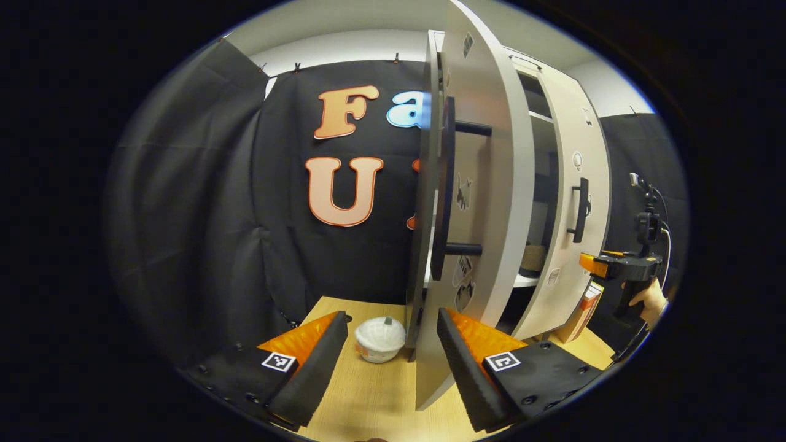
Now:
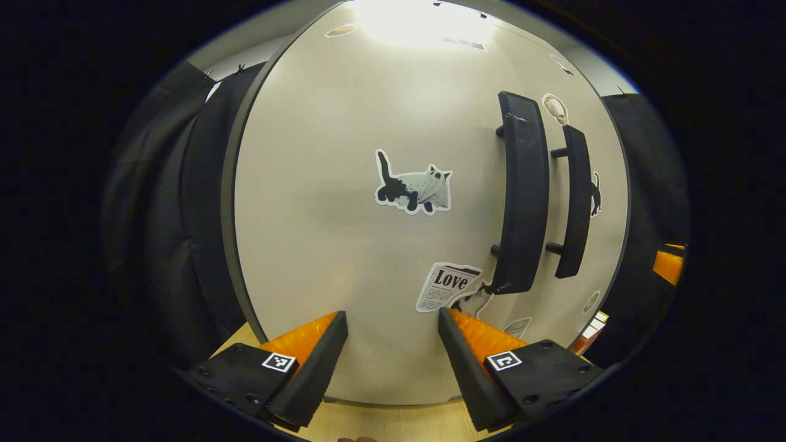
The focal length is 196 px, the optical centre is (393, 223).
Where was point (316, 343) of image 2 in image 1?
on the gripper
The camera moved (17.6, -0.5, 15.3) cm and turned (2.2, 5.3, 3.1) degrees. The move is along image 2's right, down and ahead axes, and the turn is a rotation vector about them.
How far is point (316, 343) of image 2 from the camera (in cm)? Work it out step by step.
Match in image 1: it moves with the camera, so can't triangulate
Depth: about 9.1 cm
